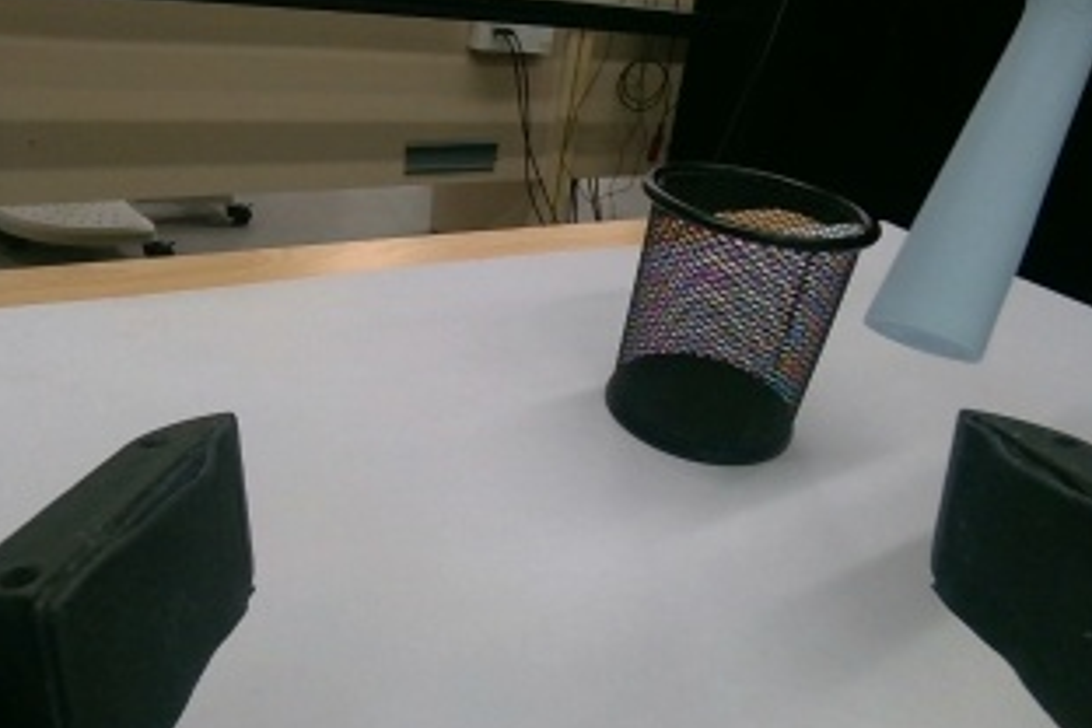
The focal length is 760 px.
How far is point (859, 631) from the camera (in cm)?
23.6
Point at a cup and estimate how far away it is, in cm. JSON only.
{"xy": [757, 239], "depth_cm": 25.5}
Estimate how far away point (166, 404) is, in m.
0.296
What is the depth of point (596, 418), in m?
0.326
